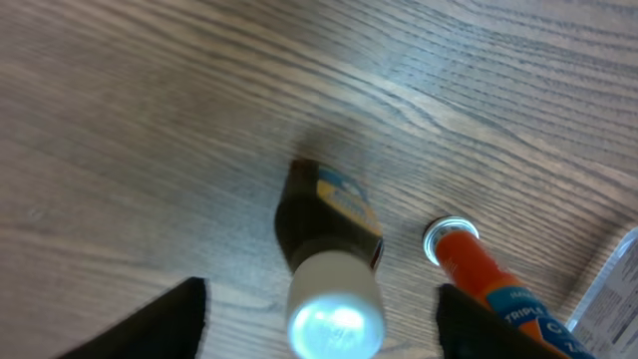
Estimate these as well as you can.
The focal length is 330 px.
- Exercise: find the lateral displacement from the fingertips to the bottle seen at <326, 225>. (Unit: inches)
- 0.1 inches to the right
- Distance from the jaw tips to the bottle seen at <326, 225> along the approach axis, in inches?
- Approx. 1.2 inches
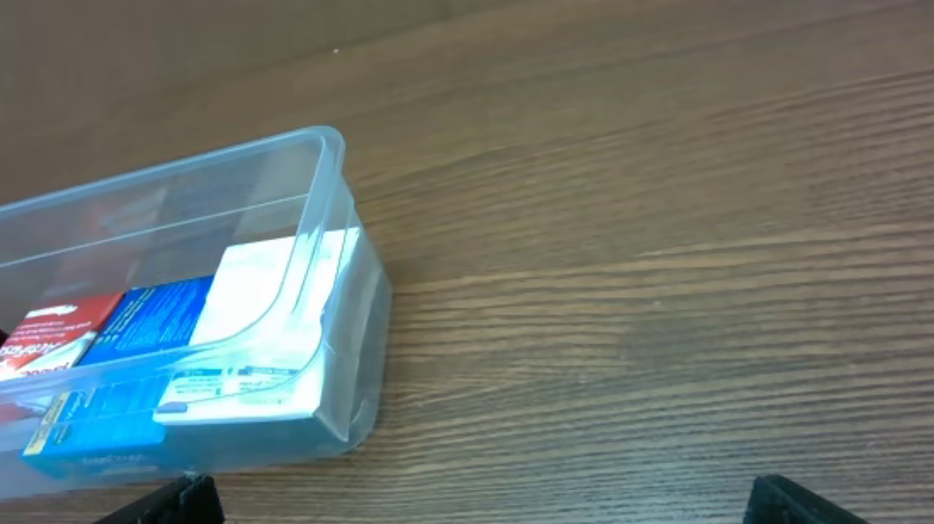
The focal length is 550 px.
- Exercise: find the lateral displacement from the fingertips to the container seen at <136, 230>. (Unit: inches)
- 7.6 inches to the left
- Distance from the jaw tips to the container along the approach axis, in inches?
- Approx. 8.9 inches
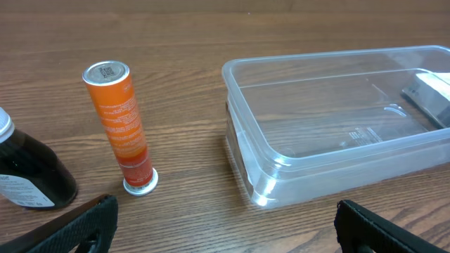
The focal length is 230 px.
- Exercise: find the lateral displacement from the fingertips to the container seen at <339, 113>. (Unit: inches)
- 6.8 inches to the right
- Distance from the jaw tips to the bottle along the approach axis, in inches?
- Approx. 2.7 inches
